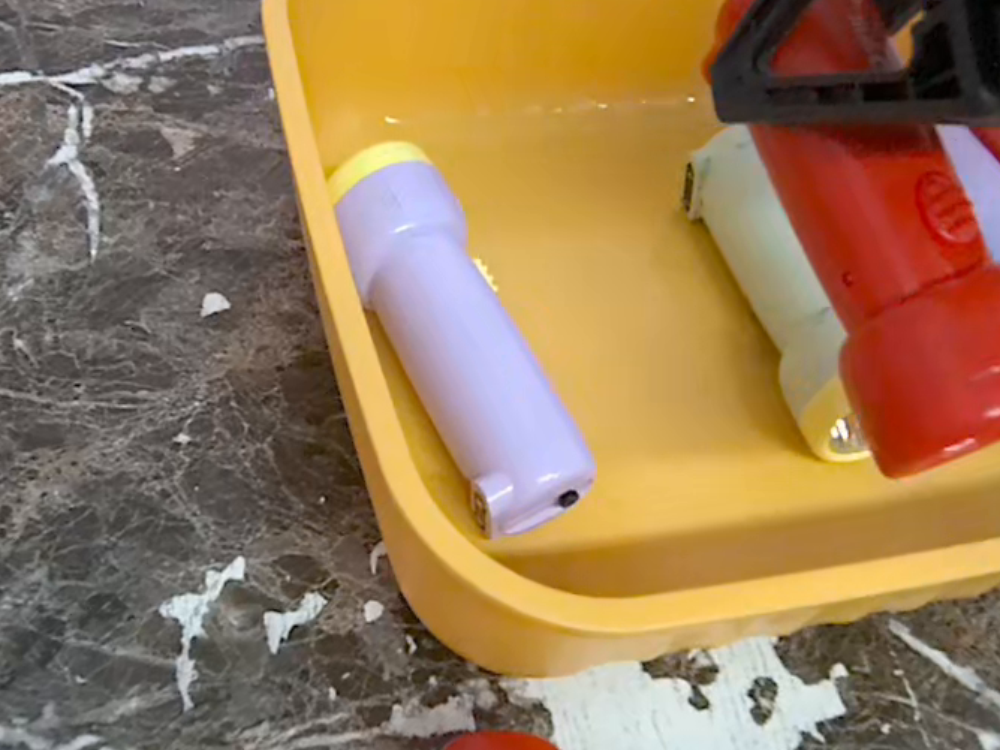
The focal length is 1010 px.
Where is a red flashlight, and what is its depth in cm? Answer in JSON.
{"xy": [957, 358], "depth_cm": 21.7}
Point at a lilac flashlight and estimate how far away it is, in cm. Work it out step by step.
Position in the image: (499, 415)
Edges: (362, 151), (549, 519)
Size in pixels = √((549 - 362)² + (519 - 151)²) = 413 px
Physical size ≈ 12.3 cm
Depth = focal length · physical size / size in pixels = 1010 · 12.3 / 413 = 30.1 cm
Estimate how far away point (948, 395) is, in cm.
21.7
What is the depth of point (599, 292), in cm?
36.2
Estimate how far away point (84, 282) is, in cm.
33.3
